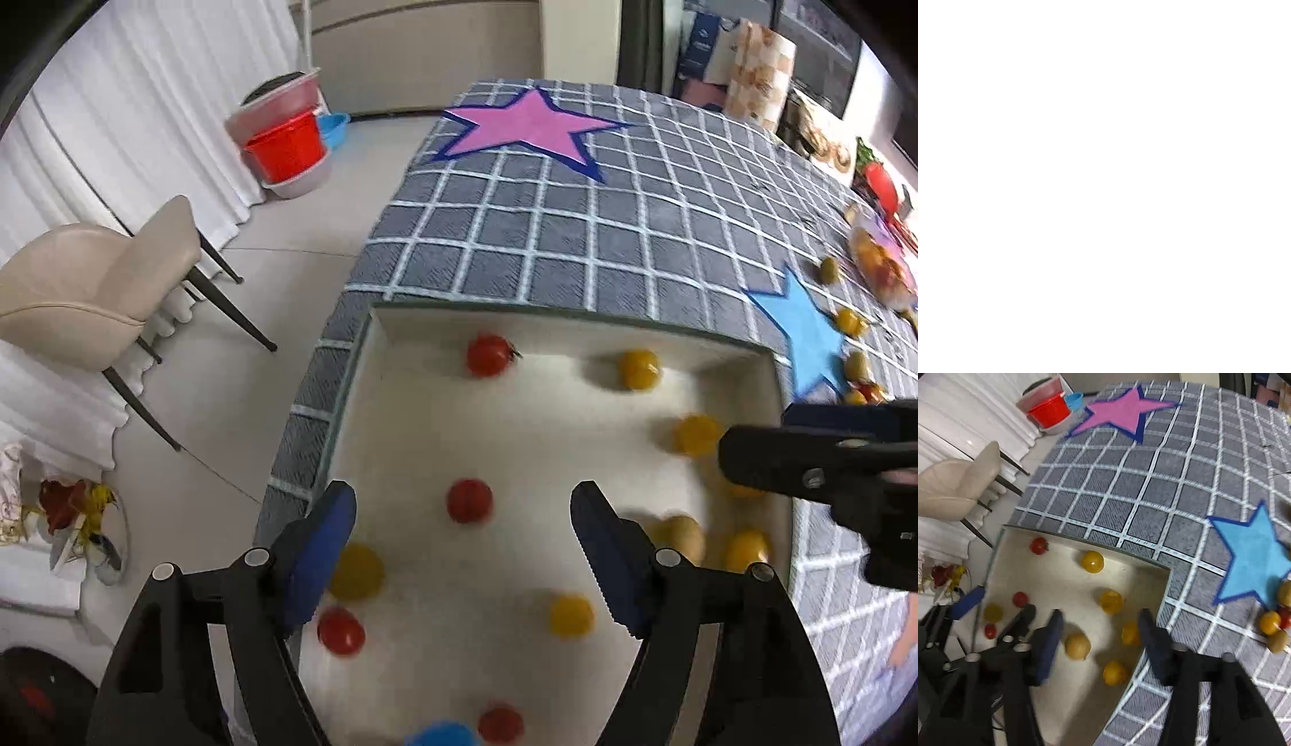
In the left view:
Looking at the red tomato at (469, 501), how wide is it? A rough figure will do.
Answer:
Approx. 0.02 m
Which lies at the greater depth: the box at (367, 367) or the red tomato at (469, 501)?
Answer:
The box
